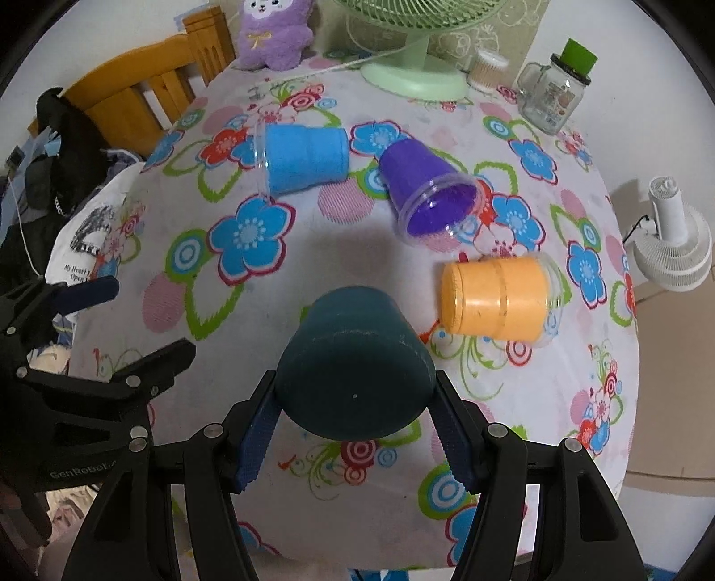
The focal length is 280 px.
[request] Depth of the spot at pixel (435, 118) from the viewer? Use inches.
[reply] 11.5
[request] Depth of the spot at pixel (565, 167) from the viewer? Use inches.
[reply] 11.4
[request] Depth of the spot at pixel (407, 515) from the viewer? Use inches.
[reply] 6.9
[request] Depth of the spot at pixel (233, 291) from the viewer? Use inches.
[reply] 8.7
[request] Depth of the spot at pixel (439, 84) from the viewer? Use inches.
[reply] 11.6
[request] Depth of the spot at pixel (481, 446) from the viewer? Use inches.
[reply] 2.5
